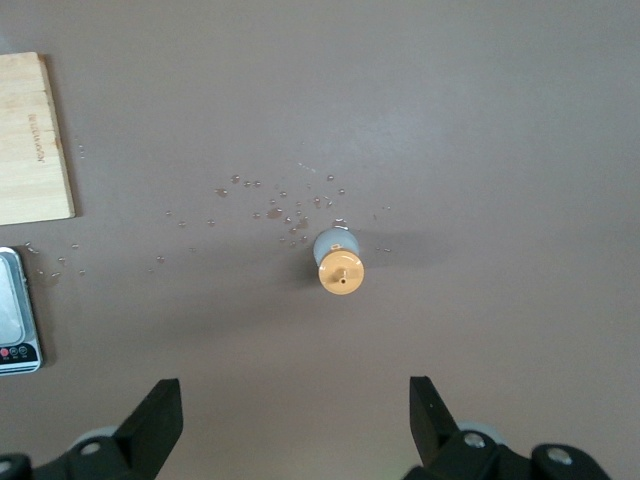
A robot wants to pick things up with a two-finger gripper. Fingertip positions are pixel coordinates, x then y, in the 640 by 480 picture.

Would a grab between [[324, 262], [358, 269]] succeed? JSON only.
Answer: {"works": false, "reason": "too_narrow"}

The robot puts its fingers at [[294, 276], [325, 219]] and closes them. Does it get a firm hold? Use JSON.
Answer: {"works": false, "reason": "misses"}

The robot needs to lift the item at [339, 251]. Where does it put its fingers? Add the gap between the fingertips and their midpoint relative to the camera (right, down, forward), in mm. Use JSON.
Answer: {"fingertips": [[311, 275], [369, 260]], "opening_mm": 74, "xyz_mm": [22, 32, 480]}

